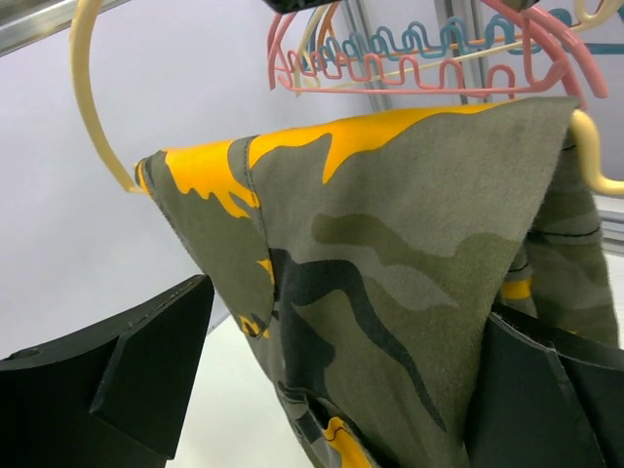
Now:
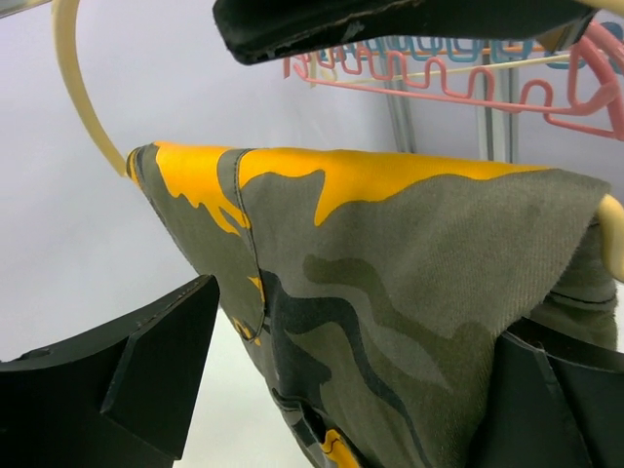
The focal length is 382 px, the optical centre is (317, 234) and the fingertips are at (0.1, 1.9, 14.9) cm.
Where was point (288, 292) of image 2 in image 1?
[296, 260]
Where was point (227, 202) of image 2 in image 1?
[237, 185]
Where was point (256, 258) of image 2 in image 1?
[266, 238]
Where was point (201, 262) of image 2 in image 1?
[209, 258]
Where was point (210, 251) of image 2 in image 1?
[219, 242]
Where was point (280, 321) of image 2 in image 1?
[287, 294]
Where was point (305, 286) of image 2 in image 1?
[313, 248]
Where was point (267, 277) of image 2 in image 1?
[277, 255]
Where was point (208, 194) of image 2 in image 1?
[218, 181]
